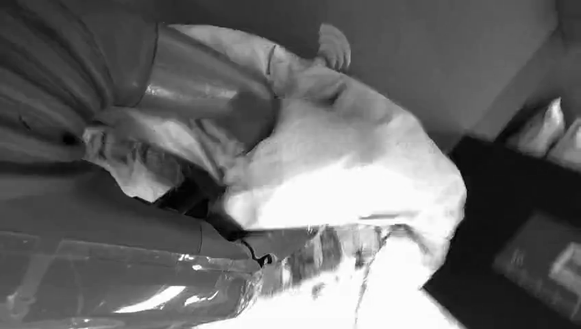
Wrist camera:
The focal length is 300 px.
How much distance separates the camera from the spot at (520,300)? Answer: 17.8 cm
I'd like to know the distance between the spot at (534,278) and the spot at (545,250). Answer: 1.9 cm
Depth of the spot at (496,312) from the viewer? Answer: 18.3 cm
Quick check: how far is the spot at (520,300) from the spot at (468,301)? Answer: 2.9 cm
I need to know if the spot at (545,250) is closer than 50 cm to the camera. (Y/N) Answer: Y
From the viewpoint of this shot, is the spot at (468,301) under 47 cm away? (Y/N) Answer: Y
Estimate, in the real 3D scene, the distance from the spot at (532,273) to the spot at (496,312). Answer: 3.2 cm
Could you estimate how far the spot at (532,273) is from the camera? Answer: 18.0 cm
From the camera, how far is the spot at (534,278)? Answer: 17.8 cm
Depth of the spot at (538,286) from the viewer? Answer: 17.5 cm
